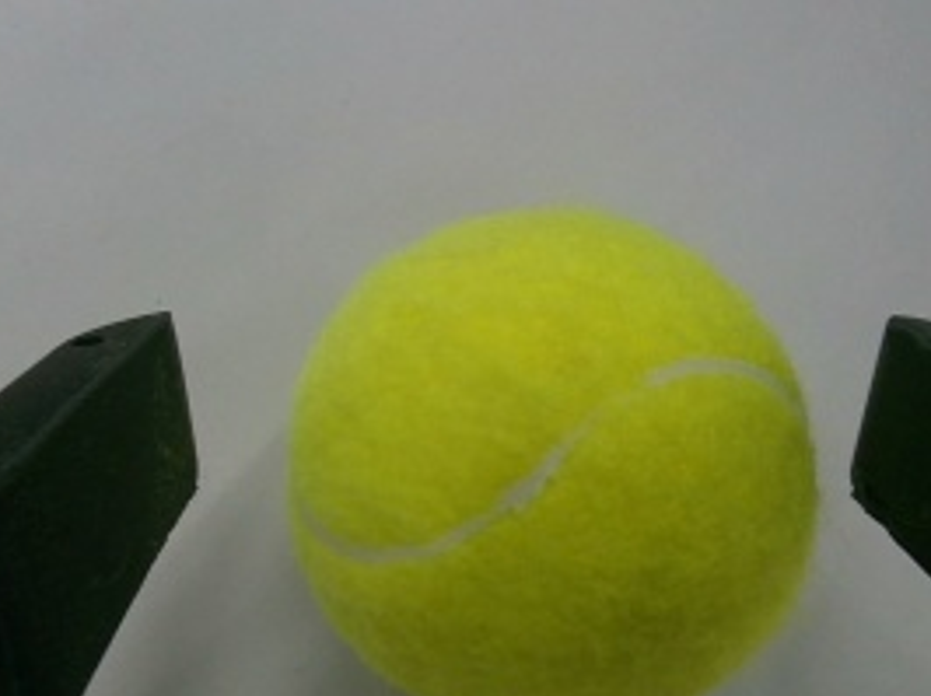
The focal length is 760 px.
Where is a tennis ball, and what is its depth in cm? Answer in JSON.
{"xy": [554, 470], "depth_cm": 6.8}
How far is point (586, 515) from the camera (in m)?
0.068
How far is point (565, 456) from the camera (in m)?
0.068
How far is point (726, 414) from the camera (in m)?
0.071
